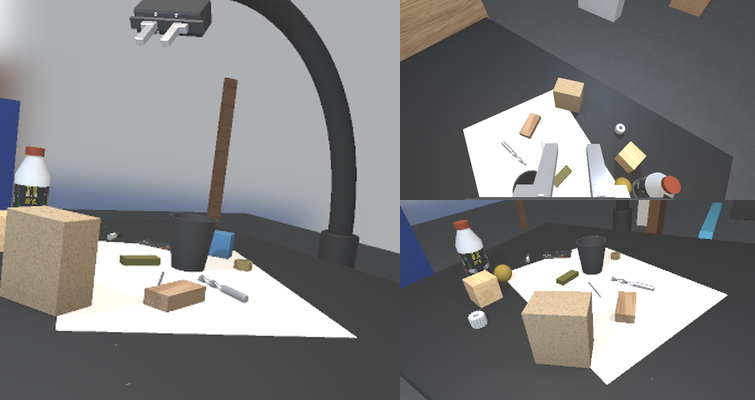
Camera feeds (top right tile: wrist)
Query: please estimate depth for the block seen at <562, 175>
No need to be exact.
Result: about 43 cm
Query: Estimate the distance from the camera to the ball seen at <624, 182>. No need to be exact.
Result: about 40 cm
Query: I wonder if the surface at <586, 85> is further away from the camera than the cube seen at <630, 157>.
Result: yes
